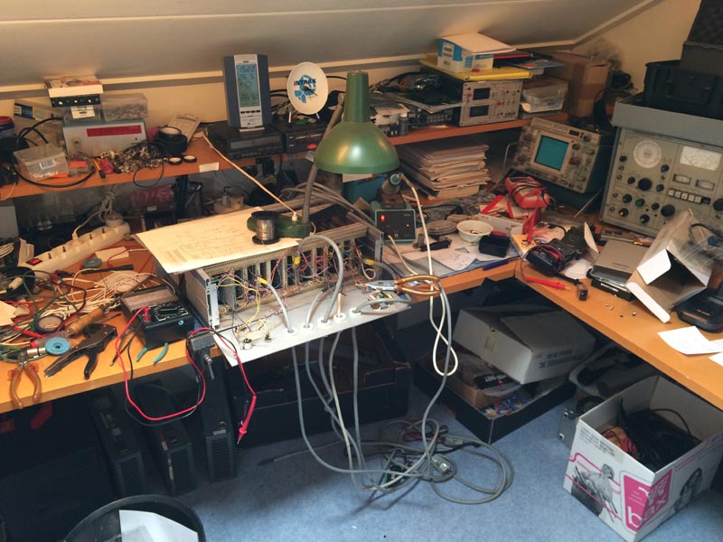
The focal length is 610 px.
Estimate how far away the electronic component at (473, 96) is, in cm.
201.6
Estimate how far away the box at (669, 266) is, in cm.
156.1
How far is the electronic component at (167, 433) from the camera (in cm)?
197.2
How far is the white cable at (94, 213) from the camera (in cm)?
172.8
